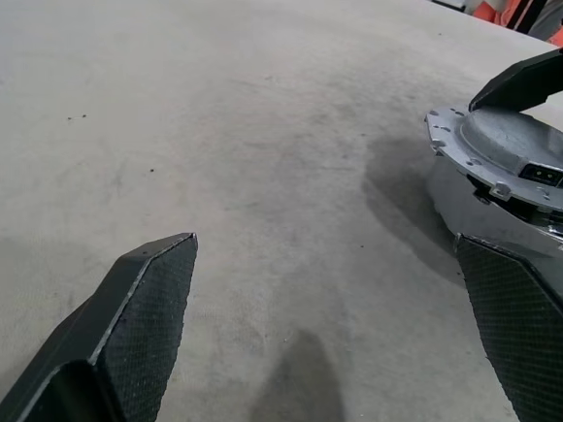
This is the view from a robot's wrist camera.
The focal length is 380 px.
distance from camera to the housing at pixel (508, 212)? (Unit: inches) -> 5.7 in
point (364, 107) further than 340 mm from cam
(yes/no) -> no
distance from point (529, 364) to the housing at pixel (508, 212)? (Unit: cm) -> 9.1 cm
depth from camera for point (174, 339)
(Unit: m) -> 0.088 m
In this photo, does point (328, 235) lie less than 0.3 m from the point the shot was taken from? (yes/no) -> yes
